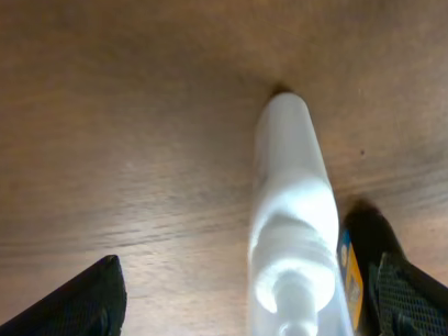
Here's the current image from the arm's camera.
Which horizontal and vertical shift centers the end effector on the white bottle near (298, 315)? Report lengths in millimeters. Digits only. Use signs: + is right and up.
(13, -13)
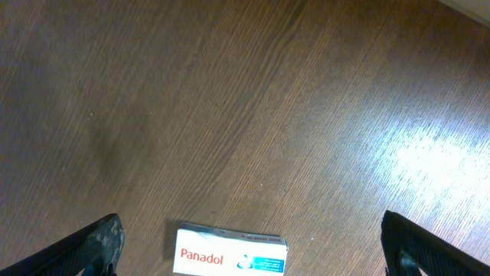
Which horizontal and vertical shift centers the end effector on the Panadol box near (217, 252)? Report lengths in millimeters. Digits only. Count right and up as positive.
(-29, -153)
